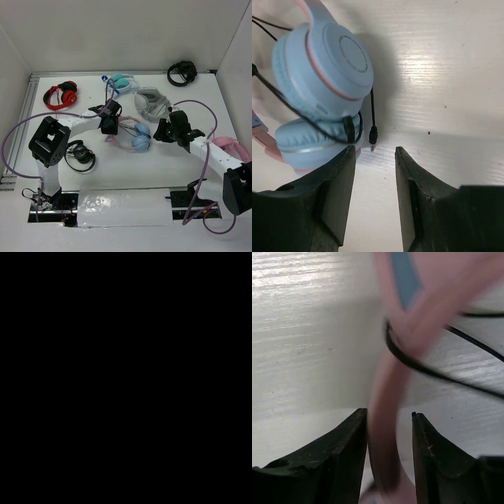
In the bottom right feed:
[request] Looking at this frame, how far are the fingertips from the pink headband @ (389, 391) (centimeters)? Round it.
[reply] About 2 cm
